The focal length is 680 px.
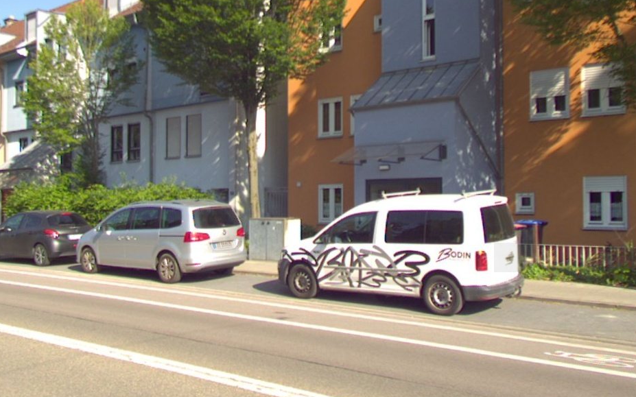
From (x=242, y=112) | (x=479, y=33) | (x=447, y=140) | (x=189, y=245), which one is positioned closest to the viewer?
(x=189, y=245)

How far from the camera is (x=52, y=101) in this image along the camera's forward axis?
80.7 ft

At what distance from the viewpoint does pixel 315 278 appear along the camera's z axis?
39.9ft

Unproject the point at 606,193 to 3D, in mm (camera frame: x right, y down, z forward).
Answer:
(6851, -120, 17332)

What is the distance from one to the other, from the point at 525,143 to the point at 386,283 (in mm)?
8600

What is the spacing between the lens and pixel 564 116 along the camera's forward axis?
17.9 meters

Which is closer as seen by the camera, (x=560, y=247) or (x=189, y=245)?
(x=189, y=245)

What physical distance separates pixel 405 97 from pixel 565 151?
13.5ft

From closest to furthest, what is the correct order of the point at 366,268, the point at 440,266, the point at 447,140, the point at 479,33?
1. the point at 440,266
2. the point at 366,268
3. the point at 447,140
4. the point at 479,33

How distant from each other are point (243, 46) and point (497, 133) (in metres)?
7.13

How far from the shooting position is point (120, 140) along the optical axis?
97.3ft

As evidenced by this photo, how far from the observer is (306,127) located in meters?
22.6

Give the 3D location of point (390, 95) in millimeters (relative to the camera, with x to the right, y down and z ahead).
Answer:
(1912, -2690, 18639)

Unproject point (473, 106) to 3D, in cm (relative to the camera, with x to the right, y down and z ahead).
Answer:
(386, -225, 1768)

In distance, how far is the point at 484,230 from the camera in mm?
10687

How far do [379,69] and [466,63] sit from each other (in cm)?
346

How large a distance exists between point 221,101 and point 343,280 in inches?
390

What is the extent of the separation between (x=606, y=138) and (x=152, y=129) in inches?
628

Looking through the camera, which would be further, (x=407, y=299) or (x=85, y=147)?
(x=85, y=147)

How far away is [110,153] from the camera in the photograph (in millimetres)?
27691

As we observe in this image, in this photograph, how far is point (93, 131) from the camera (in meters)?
28.4

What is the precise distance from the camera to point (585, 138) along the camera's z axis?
17575 mm

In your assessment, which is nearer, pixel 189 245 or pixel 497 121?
pixel 189 245
